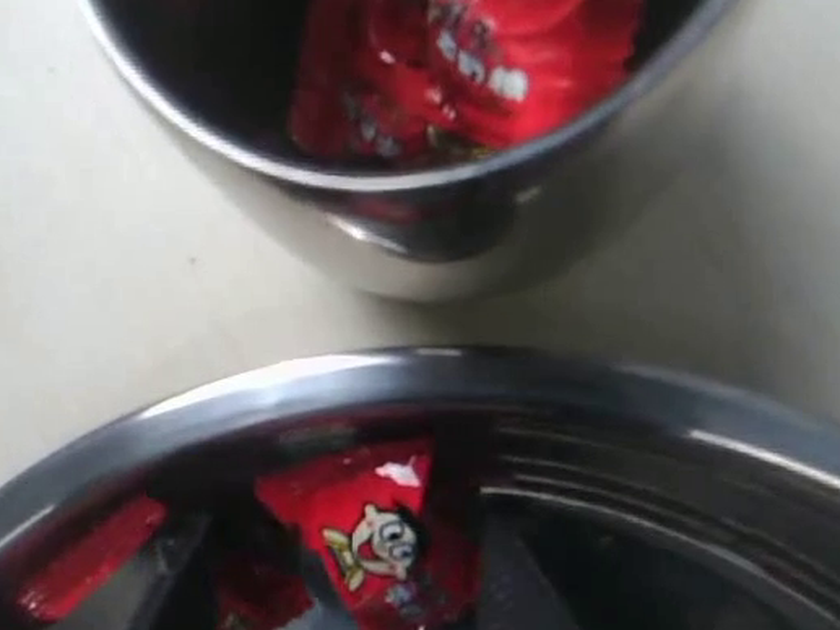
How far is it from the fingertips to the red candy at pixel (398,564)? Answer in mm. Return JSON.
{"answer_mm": 7}

